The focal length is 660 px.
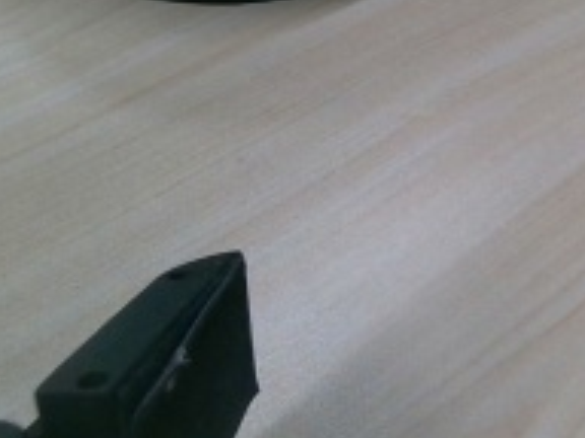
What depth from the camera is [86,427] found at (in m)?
0.069

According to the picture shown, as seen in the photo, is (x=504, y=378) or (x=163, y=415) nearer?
(x=163, y=415)

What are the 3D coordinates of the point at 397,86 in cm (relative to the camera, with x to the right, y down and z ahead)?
(2.9, -3.7, 18.3)

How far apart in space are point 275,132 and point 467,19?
7.2cm

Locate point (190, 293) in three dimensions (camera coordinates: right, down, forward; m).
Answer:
(-0.012, 0.009, 0.087)

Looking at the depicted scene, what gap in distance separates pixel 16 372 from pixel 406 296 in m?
0.081

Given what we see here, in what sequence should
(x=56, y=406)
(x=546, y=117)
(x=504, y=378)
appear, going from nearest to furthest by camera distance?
(x=56, y=406) < (x=504, y=378) < (x=546, y=117)

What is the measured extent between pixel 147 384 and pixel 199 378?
1.2 centimetres

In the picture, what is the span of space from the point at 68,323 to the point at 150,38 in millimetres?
80

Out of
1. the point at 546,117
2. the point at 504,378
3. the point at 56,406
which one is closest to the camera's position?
the point at 56,406

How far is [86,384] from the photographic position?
7.1cm

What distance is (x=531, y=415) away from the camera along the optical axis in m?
0.138

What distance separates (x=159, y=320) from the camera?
8.1cm

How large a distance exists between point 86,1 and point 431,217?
109 millimetres

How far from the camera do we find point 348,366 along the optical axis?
0.144m

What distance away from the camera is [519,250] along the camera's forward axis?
0.518 feet

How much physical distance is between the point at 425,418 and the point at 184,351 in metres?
0.076

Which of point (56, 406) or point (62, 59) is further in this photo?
point (62, 59)

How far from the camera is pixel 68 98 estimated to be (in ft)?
0.582

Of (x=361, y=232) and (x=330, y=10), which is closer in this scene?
(x=361, y=232)

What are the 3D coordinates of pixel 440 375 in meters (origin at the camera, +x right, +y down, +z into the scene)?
(0.033, 0.035, 0.142)

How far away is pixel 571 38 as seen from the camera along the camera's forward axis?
0.195m

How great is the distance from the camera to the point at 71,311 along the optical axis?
5.91 inches
